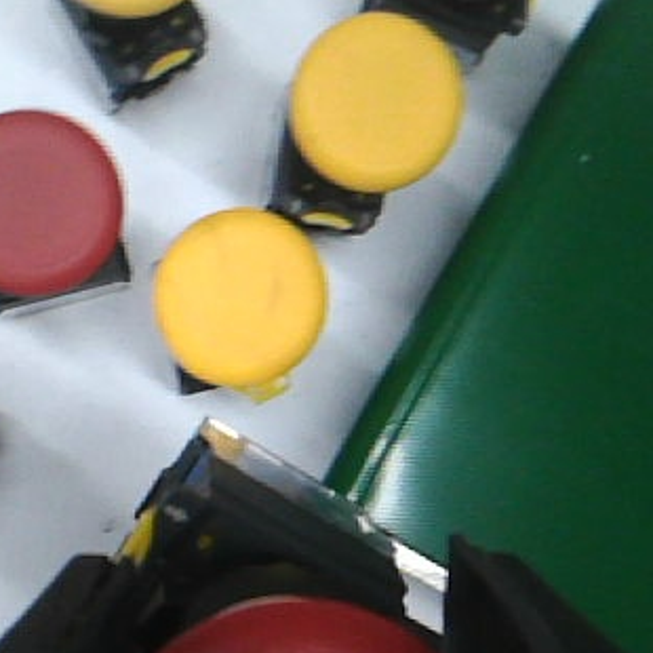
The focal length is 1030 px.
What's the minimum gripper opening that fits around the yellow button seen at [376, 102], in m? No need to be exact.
0.04
